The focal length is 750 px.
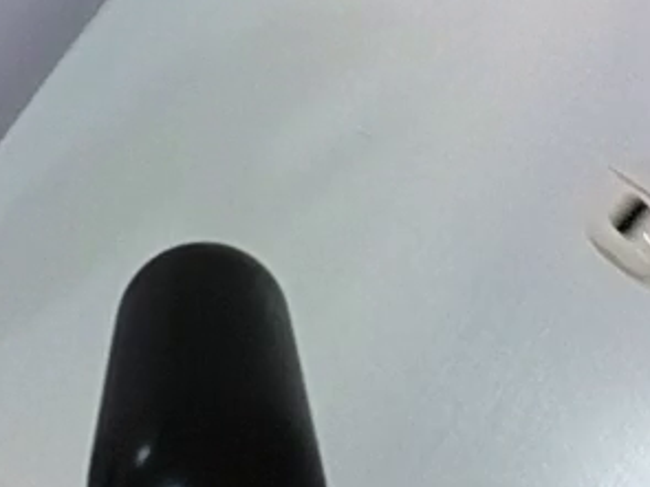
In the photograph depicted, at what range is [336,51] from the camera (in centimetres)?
49.2

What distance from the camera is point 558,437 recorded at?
32.1 cm

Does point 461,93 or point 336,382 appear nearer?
point 336,382

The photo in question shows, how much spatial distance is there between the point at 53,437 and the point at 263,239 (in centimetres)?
18.8

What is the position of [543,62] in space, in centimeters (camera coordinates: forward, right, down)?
(41.1, 12.7, -10.0)

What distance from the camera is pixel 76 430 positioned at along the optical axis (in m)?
0.450

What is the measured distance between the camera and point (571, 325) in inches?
13.44

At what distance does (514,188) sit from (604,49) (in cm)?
9.8

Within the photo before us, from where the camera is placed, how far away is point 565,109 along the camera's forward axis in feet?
1.284

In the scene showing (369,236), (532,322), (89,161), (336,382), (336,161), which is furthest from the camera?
(89,161)

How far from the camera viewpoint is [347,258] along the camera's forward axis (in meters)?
0.417

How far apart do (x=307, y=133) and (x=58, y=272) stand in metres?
0.211

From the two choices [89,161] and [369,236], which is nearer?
[369,236]

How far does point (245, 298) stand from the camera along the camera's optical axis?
0.291 feet

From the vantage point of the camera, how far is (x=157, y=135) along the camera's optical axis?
0.542 metres

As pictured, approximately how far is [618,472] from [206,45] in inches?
16.72

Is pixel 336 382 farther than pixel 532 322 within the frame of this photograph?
Yes

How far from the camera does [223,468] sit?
6.4 centimetres

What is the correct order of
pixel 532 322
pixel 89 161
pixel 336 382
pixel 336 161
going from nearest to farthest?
pixel 532 322, pixel 336 382, pixel 336 161, pixel 89 161

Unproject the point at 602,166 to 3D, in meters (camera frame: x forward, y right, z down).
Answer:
(0.367, 0.142, -0.037)

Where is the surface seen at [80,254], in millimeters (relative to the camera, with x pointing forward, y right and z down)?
(523, -176, 9)

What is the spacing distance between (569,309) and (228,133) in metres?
0.266

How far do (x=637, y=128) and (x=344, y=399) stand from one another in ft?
0.669
